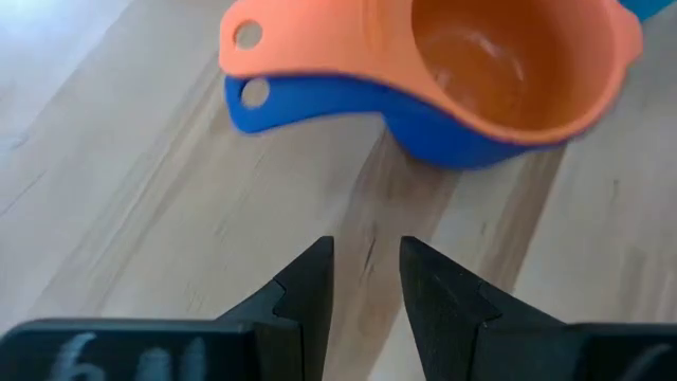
What depth would a depth sensor at the camera report for pixel x=289, y=157 in millimetres? Return JSON.
Answer: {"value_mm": 157}
Depth reading at pixel x=392, y=20 in millimetres? Return JSON.
Answer: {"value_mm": 108}
farther from camera: pixel x=280, y=107 than pixel x=595, y=264? Return JSON.
Answer: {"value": false}
is pixel x=652, y=171 behind pixel x=344, y=278 depth-wise
Return JSON.
Answer: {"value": true}
Find the depth of pixel x=467, y=245. Answer in millimetres. Return JSON.
Answer: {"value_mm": 159}
